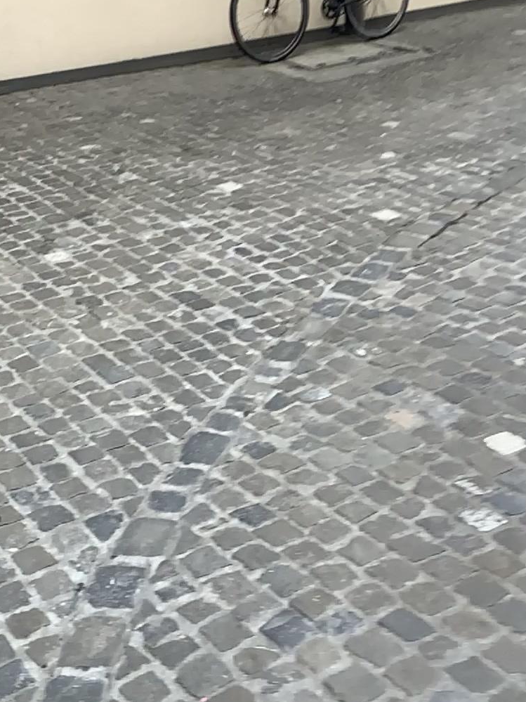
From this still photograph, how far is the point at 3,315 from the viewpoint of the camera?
388 cm

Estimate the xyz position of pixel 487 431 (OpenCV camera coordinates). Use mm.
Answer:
(601, 213, 3094)

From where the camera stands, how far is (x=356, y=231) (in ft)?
15.0

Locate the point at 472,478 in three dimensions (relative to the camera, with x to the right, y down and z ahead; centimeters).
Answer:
(52, 32, 288)

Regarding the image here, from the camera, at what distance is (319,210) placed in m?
4.81

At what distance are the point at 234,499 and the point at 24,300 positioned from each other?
4.94 feet

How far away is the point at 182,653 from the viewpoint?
2320 millimetres

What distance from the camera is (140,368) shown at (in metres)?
3.51

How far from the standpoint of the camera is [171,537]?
270 cm

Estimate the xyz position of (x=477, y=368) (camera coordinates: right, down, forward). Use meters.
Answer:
(0.64, 0.05, 3.45)

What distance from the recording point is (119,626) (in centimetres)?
241

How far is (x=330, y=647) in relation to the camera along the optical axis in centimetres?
231

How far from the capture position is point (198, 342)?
368cm
